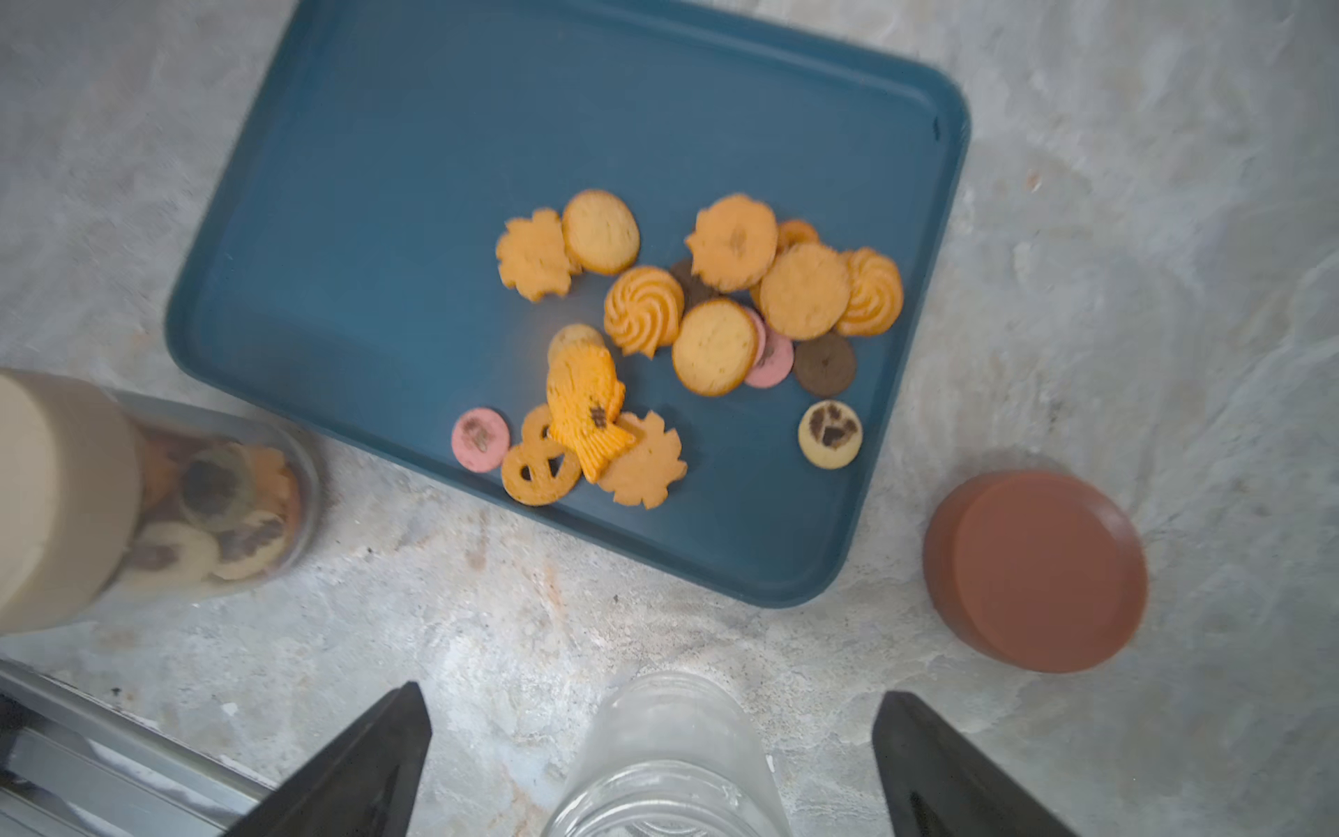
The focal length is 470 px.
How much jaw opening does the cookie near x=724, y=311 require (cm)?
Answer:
I'd say 3.8 cm.
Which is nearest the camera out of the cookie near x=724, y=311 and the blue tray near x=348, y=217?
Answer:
The nearer one is the cookie.
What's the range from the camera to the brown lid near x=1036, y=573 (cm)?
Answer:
Maybe 20.3 cm.
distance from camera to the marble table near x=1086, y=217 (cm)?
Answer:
I'd say 23.6 cm.
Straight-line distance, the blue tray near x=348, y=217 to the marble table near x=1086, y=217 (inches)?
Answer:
Around 15.5 in, point to point.
